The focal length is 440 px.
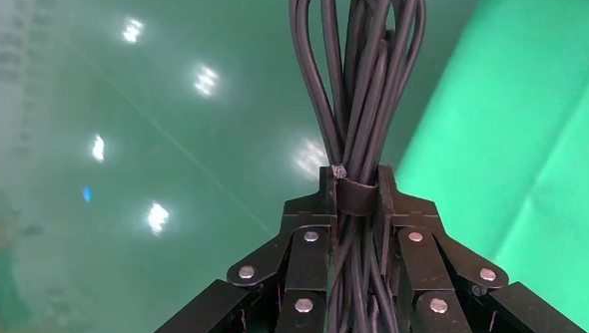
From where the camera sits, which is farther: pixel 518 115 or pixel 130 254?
pixel 130 254

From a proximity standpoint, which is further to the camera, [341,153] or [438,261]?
[341,153]

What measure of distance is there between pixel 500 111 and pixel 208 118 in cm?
38.4

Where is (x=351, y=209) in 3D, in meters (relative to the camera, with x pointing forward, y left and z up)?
(0.154, -0.021, -0.016)

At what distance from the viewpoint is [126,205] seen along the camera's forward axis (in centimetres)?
74.8

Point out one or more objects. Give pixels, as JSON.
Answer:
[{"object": "data cable", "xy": [359, 60]}]

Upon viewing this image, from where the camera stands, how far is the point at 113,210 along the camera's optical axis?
77.7 centimetres

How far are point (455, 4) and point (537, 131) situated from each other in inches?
5.51

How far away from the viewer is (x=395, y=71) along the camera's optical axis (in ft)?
0.482

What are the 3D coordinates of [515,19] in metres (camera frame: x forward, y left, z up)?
(0.357, -0.189, 0.126)

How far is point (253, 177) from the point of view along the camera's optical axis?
550 millimetres

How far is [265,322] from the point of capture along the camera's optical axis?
0.364ft

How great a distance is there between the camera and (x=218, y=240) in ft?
1.953

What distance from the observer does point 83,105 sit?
33.25 inches

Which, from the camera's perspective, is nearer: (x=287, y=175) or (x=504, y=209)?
(x=504, y=209)

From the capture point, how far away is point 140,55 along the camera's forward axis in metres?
0.717

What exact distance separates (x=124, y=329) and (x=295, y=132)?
0.502m

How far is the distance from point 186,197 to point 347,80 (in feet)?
1.698
